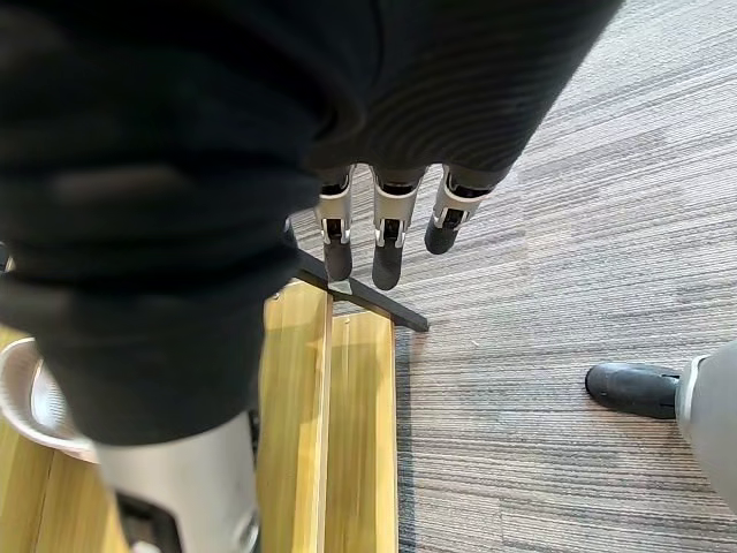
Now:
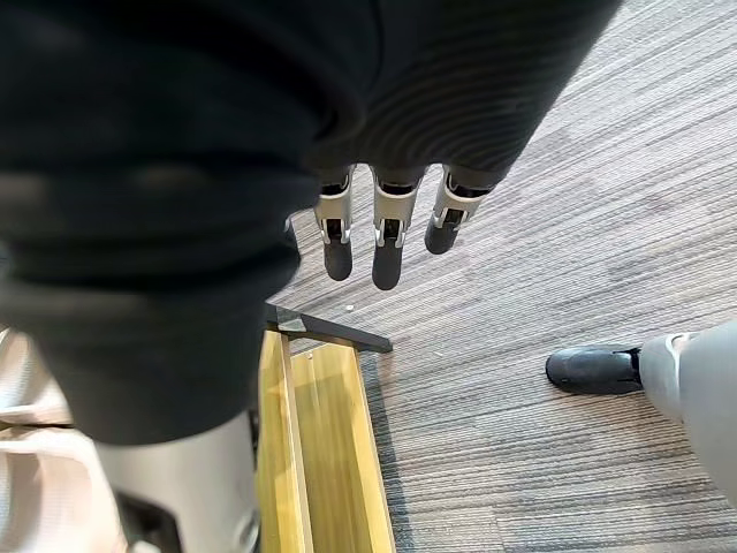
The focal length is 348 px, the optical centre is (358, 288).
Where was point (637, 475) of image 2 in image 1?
[657, 501]
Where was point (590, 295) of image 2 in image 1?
[651, 312]
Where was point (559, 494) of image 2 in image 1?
[570, 503]
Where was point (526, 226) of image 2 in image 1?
[597, 228]
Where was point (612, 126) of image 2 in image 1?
[715, 135]
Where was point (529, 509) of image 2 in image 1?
[536, 510]
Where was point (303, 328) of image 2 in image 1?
[349, 292]
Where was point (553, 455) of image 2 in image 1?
[573, 464]
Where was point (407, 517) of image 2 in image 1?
[412, 490]
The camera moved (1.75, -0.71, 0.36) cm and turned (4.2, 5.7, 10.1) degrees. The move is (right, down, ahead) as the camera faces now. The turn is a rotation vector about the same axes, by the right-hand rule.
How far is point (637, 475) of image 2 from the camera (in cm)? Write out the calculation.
Same point in image 1: (657, 501)
Lens distortion: small
Corrected for the turn = (657, 501) rotated by (-4.2, -5.7, -10.1) degrees = (644, 466)
Disparity in y = 466 - 475 = -9 px, too small to triangulate
Estimated depth ≈ 44.4 cm
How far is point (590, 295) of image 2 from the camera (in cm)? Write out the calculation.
Same point in image 1: (651, 312)
Lens distortion: small
Corrected for the turn = (651, 312) rotated by (-4.2, -5.7, -10.1) degrees = (599, 290)
Disparity in x = 599 - 590 = 9 px, too small to triangulate
Estimated depth ≈ 51.4 cm
